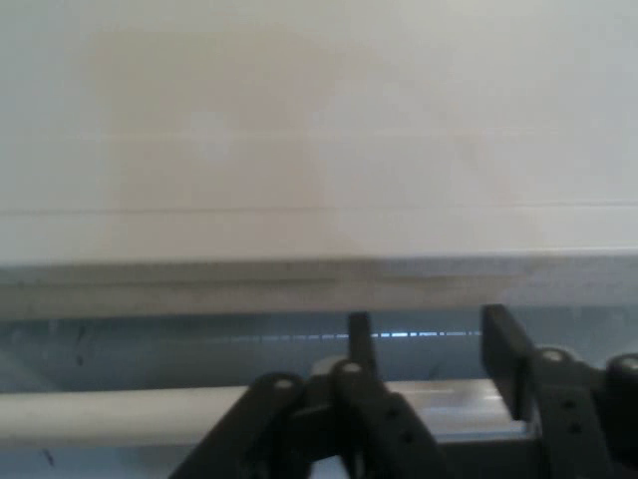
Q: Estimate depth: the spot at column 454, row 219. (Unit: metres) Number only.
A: 0.215
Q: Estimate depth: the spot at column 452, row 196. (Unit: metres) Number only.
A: 0.219
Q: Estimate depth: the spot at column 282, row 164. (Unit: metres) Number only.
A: 0.222
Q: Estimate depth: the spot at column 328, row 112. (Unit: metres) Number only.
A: 0.232
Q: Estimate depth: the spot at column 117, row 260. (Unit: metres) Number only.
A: 0.204
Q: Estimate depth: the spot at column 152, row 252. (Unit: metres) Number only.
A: 0.205
